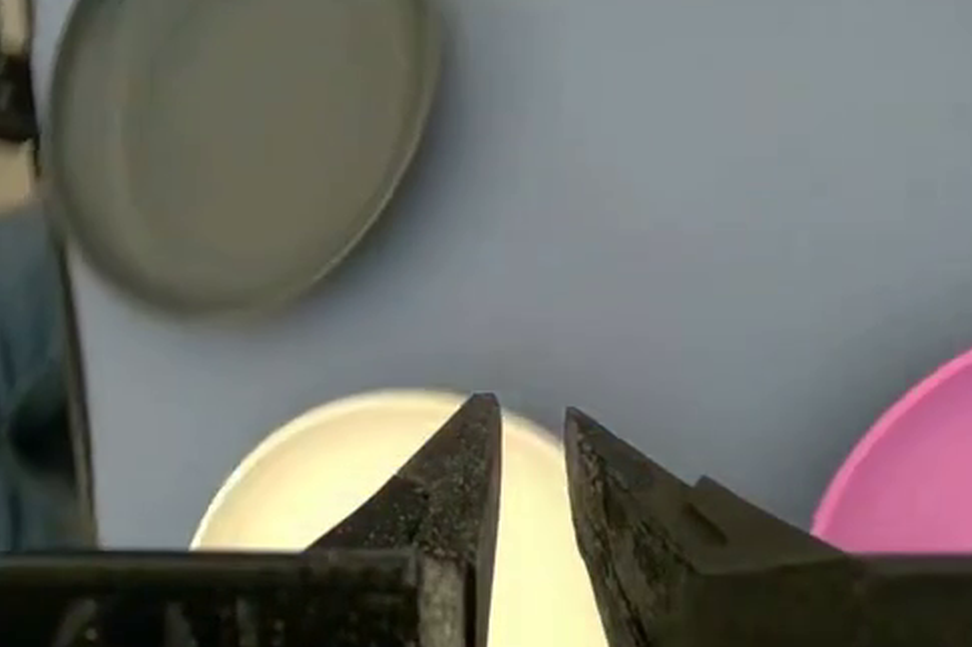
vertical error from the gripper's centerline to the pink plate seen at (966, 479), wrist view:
down 5.5 cm
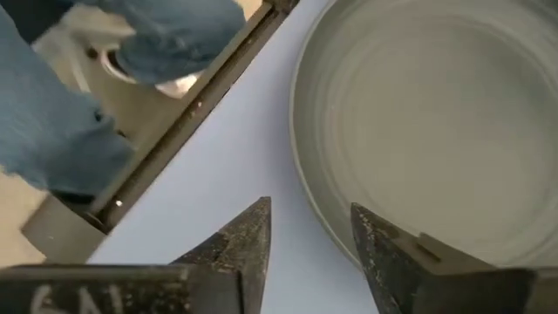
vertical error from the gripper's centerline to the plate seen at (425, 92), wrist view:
up 3.2 cm
